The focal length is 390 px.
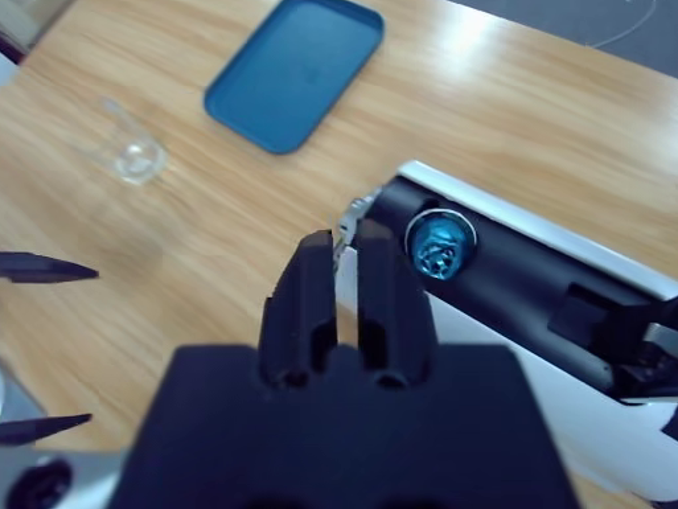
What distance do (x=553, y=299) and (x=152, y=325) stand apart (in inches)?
16.90

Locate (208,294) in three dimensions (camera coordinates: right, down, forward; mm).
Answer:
(-153, 46, 460)

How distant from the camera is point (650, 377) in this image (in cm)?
15.5

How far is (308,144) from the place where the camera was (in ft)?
1.625

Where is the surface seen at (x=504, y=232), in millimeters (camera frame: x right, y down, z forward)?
(84, -11, 199)

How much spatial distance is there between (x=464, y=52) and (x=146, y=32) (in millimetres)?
488

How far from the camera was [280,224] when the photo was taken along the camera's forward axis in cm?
46.9

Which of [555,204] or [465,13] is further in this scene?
[465,13]

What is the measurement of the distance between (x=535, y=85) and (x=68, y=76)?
690 millimetres

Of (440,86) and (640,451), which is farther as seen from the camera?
(440,86)

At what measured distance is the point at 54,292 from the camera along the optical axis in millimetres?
504

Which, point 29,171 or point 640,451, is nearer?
point 640,451

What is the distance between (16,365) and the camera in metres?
0.485

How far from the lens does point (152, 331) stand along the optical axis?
1.510 ft

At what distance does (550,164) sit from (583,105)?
8.5 cm

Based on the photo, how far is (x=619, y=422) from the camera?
16.7 cm

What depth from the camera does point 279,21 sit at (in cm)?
56.2

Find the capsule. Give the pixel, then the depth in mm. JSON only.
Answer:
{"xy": [439, 243], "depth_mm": 193}
